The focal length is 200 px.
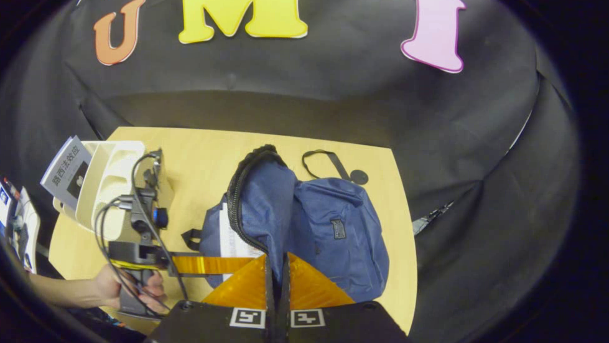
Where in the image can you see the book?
[232, 239]

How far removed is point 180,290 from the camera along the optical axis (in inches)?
11.39

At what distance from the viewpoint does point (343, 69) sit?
40.2 cm

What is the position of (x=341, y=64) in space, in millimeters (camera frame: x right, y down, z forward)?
(91, -274, 393)

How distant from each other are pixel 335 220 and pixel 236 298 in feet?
1.165

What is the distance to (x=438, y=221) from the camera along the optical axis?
0.843m

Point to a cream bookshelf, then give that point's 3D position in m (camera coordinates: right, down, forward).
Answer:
(109, 183), at (-0.391, 0.029, 0.259)

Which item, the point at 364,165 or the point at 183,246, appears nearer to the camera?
the point at 183,246

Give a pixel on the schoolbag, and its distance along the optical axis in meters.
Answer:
[330, 226], 0.404 meters

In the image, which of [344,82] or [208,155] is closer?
[344,82]

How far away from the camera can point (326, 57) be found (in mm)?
386

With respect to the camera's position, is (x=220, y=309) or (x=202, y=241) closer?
(x=220, y=309)

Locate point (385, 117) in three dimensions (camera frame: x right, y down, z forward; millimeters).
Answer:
(227, -167, 505)

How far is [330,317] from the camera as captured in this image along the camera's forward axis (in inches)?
2.41

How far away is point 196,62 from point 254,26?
200 mm

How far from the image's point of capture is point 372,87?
0.426m

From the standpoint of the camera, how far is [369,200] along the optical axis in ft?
1.424

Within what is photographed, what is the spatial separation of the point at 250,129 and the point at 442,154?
636mm

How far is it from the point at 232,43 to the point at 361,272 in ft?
2.124

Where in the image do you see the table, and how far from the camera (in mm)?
(193,152), 541 mm

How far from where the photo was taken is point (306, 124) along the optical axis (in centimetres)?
56.4
